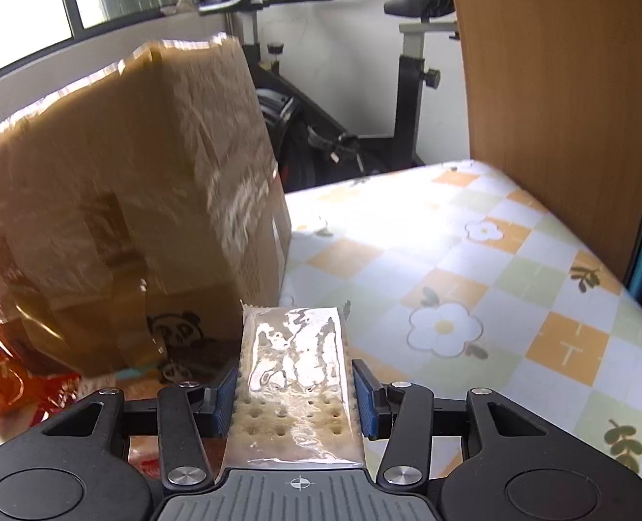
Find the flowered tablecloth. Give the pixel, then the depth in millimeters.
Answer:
[485, 293], 275 millimeters

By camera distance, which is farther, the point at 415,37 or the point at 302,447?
the point at 415,37

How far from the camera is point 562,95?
0.399 meters

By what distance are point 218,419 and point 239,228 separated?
0.157 m

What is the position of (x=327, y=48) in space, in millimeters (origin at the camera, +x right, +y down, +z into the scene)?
(34, -800, 1218)

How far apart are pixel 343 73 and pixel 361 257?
3.727ft

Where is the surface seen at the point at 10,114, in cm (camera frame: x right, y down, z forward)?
(-99.9, -50.5, 80.5)

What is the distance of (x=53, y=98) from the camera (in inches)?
5.67

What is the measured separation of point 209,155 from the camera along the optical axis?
7.57 inches

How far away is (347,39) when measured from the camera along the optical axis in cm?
114.4

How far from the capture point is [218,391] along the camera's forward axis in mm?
95

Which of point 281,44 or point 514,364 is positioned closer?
point 514,364

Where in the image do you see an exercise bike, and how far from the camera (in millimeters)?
[309,106], 1094 millimeters

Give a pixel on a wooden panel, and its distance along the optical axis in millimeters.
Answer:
[554, 57], 375 millimeters

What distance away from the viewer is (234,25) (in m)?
1.361

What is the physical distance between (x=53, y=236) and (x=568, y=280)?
390 millimetres

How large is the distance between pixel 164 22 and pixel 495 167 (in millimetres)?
1358

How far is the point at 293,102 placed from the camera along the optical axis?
1110 mm

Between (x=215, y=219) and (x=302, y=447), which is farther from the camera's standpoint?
(x=215, y=219)

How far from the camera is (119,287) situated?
20.0 centimetres

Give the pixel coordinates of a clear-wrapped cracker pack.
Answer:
(296, 381)
